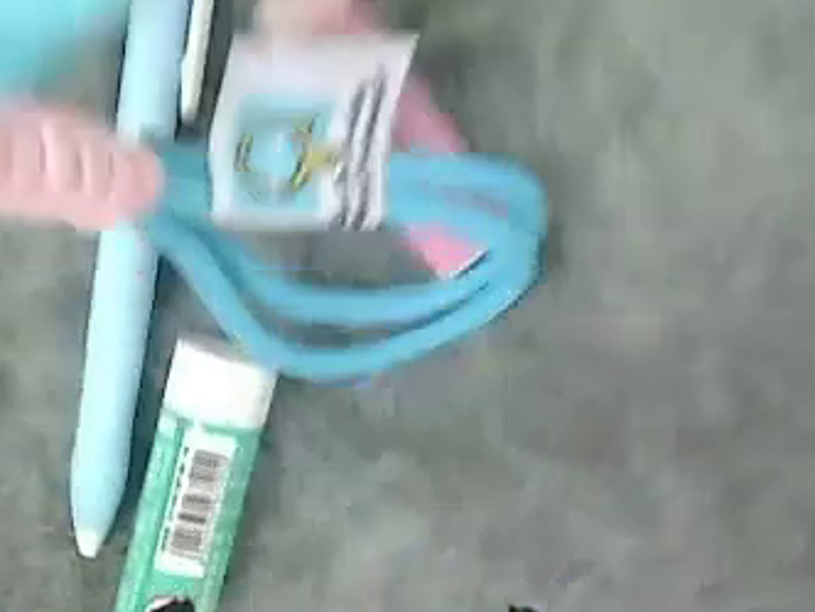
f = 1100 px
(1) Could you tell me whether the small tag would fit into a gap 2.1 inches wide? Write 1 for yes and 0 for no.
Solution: 1
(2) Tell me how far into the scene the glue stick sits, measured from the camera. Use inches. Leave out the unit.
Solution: 8.9
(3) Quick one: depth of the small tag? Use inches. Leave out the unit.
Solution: 8.2
